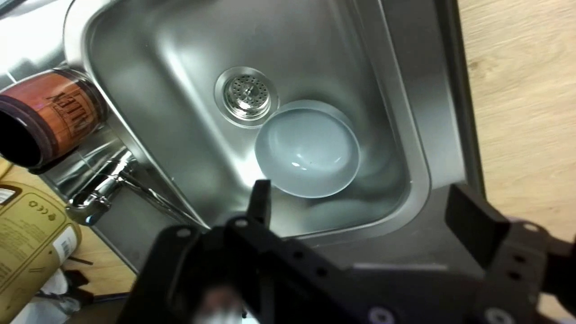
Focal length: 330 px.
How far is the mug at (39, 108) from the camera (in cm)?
38.6
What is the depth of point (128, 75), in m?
0.492
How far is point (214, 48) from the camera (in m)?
0.517
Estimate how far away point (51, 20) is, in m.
0.403
